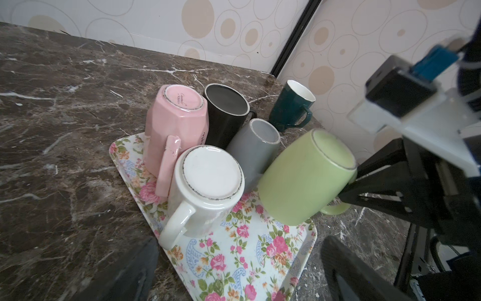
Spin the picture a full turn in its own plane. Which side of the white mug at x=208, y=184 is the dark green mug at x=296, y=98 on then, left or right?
right
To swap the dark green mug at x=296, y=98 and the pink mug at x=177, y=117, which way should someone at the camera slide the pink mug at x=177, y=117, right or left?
right
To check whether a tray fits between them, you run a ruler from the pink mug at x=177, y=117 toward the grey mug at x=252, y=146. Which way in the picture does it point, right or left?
right
